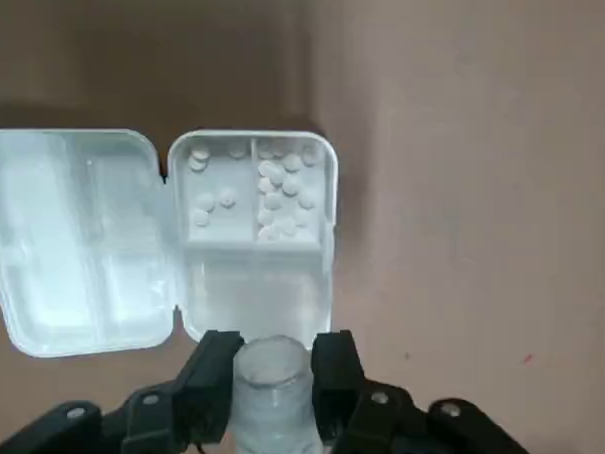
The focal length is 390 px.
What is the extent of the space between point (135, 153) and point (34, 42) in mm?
62

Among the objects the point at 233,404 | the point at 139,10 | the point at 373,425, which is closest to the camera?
the point at 373,425

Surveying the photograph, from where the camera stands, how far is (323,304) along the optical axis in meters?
0.19

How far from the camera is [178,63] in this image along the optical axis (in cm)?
16.9

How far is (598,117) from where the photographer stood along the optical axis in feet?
0.62

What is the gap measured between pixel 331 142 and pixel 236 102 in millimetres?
48

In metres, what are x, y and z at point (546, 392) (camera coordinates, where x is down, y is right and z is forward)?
(0.108, 0.159, 0.251)

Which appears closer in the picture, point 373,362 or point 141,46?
point 141,46

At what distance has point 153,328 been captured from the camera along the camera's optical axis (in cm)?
19.7

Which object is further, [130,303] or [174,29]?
[130,303]

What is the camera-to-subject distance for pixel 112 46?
16.5cm

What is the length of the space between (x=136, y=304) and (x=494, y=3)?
218 mm

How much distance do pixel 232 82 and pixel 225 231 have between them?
2.66 inches

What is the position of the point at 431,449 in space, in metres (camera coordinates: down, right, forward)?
(0.049, 0.029, 0.085)

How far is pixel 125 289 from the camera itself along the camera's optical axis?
7.48 inches

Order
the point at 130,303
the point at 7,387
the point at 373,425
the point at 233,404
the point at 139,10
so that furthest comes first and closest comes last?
the point at 7,387 > the point at 130,303 > the point at 139,10 > the point at 233,404 > the point at 373,425

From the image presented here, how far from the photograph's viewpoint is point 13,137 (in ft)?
0.51

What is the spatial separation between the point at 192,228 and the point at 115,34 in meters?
0.09

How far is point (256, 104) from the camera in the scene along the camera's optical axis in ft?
0.58

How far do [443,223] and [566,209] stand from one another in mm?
68

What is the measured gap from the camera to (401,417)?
0.10 metres

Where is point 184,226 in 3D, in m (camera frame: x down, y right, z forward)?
(0.000, -0.055, 0.181)
